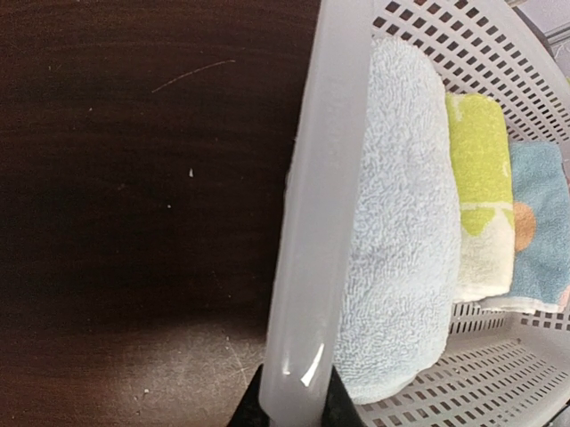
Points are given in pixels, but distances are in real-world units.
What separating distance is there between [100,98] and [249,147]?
9.4 cm

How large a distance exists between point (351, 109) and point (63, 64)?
6.85 inches

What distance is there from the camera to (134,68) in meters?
0.143

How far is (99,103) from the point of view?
13.5 cm

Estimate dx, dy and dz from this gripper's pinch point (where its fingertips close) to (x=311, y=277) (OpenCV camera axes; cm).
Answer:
(0.3, -4.2, -3.2)

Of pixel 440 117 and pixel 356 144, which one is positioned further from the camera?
pixel 440 117

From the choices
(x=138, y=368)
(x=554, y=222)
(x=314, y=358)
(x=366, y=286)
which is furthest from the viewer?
(x=554, y=222)

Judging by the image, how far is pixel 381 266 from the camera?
0.119 m

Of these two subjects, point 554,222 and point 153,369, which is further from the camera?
point 554,222

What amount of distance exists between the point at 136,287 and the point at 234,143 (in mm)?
96

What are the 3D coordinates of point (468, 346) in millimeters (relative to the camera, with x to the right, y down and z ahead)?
(151, 107, 213)

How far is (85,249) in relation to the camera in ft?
0.429

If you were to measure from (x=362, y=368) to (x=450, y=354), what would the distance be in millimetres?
133

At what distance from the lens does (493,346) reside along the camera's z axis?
218 millimetres

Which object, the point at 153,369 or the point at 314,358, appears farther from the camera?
the point at 153,369

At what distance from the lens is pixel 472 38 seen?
13.6 centimetres

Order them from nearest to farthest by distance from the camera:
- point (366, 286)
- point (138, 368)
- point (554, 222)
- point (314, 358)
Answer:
point (314, 358) → point (366, 286) → point (138, 368) → point (554, 222)

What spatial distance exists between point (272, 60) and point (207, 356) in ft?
0.611

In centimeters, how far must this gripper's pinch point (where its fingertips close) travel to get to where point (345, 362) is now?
2.8

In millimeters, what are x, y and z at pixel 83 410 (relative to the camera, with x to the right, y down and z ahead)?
(-121, 109, 120)

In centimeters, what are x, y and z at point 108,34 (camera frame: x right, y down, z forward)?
(-11.3, -11.6, 13.5)

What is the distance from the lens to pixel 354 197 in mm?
66

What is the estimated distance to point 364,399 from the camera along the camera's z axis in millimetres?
117

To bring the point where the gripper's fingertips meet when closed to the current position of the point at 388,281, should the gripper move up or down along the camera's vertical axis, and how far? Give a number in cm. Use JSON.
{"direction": "up", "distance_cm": 2.8}

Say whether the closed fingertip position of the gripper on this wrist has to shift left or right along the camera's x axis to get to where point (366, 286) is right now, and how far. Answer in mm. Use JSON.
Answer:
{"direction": "right", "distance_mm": 29}

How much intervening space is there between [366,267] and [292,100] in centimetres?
11.9

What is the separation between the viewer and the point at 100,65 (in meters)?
0.134
